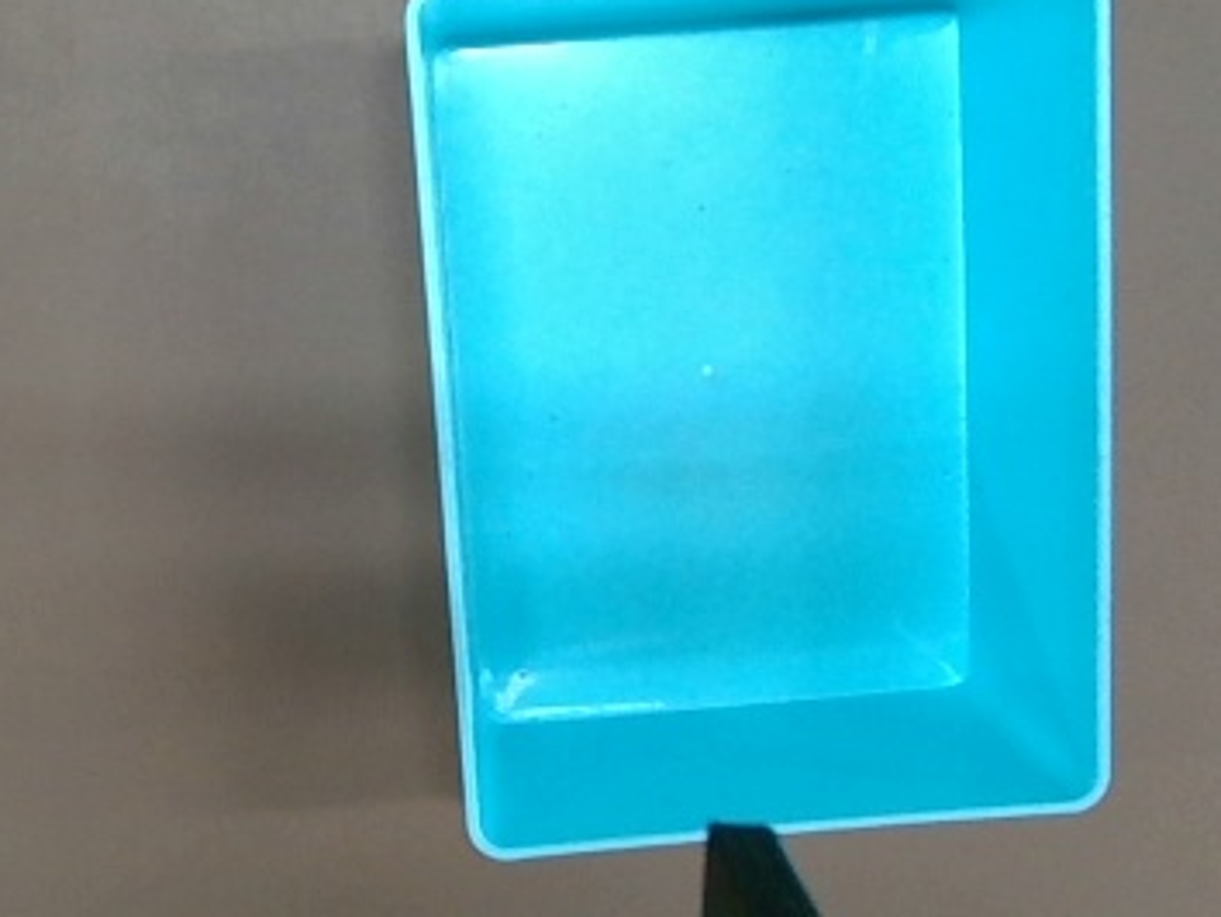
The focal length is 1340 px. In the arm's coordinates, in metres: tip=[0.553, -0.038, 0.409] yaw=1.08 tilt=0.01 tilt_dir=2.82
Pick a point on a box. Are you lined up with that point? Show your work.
Box: pixel (1046, 332)
Where the gripper would land: (378, 404)
Error right in the image ≈ 0.253 m
Error up in the image ≈ 0.032 m
Image right, in the arm's axes = (cos(yaw), sin(yaw)) = (cos(1.08), sin(1.08)) = (0.471, 0.882)
Image up, in the arm's axes = (-sin(yaw), cos(yaw)) = (-0.882, 0.471)
Move = error right × image right + error up × image up = 0.253 × (0.471, 0.882) + 0.032 × (-0.882, 0.471) = (0.091, 0.238) m
New position = tip + move = (0.553, -0.038) + (0.091, 0.238) = (0.644, 0.200) m
Length of the move = √(0.091² + 0.238²) = 0.255 m
Lined up (within 0.02 m)? 0.255 ≥ 0.02, so no
